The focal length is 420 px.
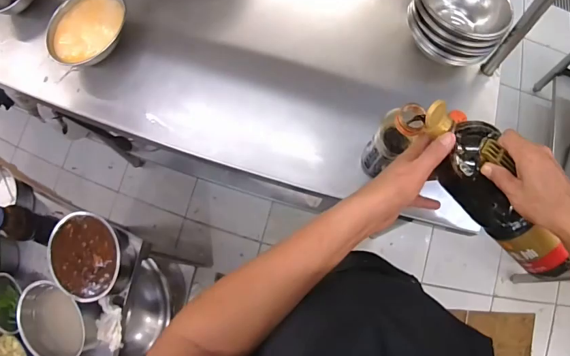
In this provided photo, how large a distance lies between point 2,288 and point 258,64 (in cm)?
75.4

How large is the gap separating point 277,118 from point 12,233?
0.56 meters

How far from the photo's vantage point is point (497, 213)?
1.485 feet

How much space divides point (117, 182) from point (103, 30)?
3.431 feet

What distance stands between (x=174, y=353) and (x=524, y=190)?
38.4 cm

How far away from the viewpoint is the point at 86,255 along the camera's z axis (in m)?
0.70

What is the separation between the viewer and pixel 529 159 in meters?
0.38

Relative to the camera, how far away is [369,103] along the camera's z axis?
2.431 feet

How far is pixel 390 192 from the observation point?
17.14 inches

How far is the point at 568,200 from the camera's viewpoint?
13.74 inches

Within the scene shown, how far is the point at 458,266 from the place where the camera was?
1.50 metres

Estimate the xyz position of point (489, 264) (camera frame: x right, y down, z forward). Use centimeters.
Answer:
(79.3, 36.7, 149.5)

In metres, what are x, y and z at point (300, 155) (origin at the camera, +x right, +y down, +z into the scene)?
(0.027, -0.039, 0.718)

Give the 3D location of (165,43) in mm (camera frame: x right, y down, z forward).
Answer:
(-252, -266, 802)

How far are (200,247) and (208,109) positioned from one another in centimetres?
96.1

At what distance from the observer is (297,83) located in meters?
0.74

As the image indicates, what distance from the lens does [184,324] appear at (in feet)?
1.27
